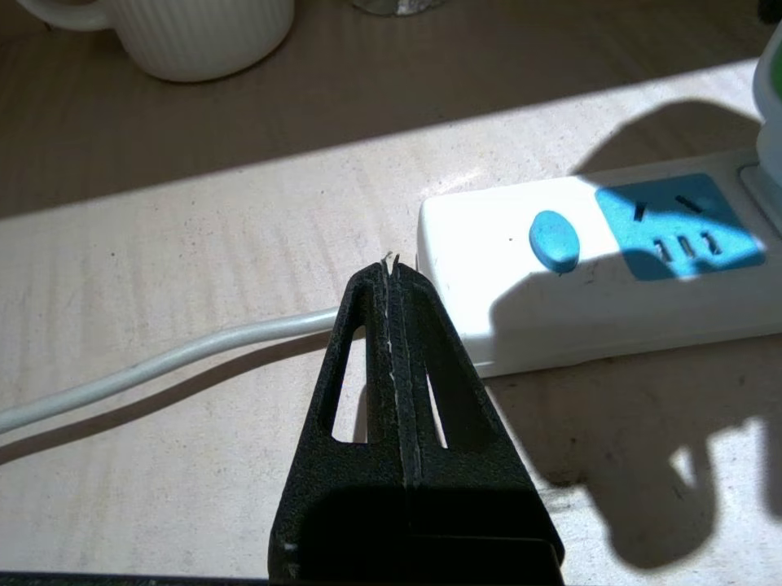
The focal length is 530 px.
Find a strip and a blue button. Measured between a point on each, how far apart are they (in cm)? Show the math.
Strip: at (553, 310), depth ≈ 13.2 cm
Blue button: at (553, 241), depth ≈ 13.7 cm
Offset in the image plane ≈ 1.8 cm
Depth offset = 13.7 - 13.2 = 0.5 cm
Straight-line distance = sqrt(offset in the image plane^2 + depth offset^2) = sqrt(1.8^2 + 0.5^2) = 1.9 cm
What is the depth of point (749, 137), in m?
0.19
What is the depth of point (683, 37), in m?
0.23
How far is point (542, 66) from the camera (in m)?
0.23
